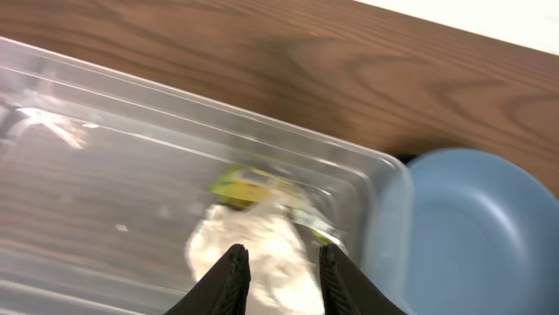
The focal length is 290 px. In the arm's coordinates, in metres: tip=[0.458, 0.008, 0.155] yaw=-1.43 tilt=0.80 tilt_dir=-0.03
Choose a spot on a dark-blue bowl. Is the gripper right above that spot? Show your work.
Dark-blue bowl: pixel (484, 257)
Going straight down, the gripper lands at: (252, 255)
Error right in the image ≈ 0.232 m
Error up in the image ≈ -0.001 m
Image right, in the arm's axes = (cos(yaw), sin(yaw)) = (cos(-1.43), sin(-1.43)) = (0.140, -0.990)
Image up, in the arm's axes = (-sin(yaw), cos(yaw)) = (0.990, 0.140)
Move = error right × image right + error up × image up = 0.232 × (0.140, -0.990) + (-0.001) × (0.990, 0.140) = (0.031, -0.230) m
Target = tip + move = (0.458, 0.008) + (0.031, -0.230) = (0.489, -0.222) m
Distance to move = √(0.031² + (-0.230)²) = 0.232 m
Lined up (within 0.02 m)? 0.232 ≥ 0.02, so no
